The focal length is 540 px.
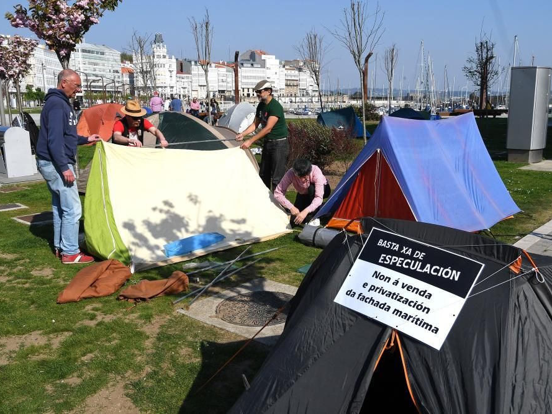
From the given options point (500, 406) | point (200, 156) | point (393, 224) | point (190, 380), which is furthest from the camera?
point (200, 156)

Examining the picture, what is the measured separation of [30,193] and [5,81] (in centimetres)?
1477

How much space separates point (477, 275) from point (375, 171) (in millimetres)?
4575

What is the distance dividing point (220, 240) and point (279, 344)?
378cm

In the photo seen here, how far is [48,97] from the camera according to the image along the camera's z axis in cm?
595

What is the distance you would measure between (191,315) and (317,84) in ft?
102

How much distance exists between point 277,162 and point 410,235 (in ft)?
17.2

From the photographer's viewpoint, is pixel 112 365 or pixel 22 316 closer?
pixel 112 365

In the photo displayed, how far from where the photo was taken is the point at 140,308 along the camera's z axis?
5091 millimetres

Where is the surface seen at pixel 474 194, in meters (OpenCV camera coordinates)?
(2.89, -0.18, 7.78)

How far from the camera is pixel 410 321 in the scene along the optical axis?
9.26ft

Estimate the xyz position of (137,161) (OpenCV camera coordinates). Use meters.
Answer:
(-1.71, -0.57, 6.71)

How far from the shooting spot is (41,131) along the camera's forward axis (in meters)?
6.06

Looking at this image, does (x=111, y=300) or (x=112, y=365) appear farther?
(x=111, y=300)

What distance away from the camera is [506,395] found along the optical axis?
2582mm

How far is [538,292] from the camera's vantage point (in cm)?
273

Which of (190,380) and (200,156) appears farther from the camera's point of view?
(200,156)

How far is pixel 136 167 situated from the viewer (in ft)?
21.9

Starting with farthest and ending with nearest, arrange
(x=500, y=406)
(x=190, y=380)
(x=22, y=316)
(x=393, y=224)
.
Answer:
(x=22, y=316), (x=190, y=380), (x=393, y=224), (x=500, y=406)

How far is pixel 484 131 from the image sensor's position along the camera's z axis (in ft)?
82.3

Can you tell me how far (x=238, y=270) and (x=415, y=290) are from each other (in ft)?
11.1

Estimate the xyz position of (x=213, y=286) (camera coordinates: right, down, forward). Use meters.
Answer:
(-0.66, 0.84, 5.68)

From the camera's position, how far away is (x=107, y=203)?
6.29 metres
